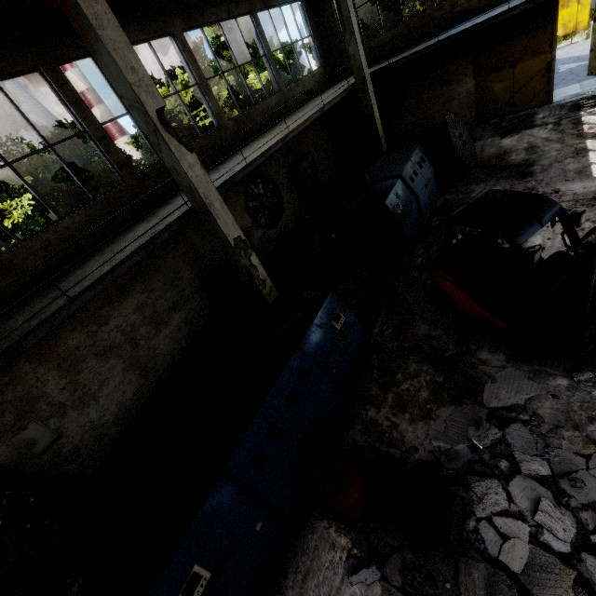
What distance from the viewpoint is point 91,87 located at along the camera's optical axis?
70000mm

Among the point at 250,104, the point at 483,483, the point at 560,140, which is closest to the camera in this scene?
the point at 483,483

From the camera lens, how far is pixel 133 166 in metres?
20.2

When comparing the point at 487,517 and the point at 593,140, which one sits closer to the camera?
the point at 487,517

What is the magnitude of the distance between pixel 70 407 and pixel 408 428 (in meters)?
7.53

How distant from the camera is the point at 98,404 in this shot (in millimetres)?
7492

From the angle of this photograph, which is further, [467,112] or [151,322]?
[467,112]

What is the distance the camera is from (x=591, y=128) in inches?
388

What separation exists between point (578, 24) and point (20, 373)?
3357 cm

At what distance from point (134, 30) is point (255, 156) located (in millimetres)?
4548

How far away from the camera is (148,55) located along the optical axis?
253ft

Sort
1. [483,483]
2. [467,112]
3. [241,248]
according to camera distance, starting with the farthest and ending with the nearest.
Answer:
[467,112], [241,248], [483,483]

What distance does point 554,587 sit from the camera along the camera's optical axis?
10.8 ft

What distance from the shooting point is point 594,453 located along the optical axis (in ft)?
13.0

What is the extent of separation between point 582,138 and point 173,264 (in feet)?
44.8

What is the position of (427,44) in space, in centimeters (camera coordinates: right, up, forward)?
(498, 973, 1142)

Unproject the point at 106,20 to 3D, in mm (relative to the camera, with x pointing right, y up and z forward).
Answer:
(-3058, 4442, 4762)

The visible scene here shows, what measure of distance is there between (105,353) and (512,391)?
886cm

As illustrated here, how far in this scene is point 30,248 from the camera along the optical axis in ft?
21.0

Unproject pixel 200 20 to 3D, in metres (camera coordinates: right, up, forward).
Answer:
(-3.07, 8.77, 9.41)

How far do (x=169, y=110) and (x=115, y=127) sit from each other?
258 feet

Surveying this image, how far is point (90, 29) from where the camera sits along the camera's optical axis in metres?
4.68

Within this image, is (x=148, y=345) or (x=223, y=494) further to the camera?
(x=148, y=345)
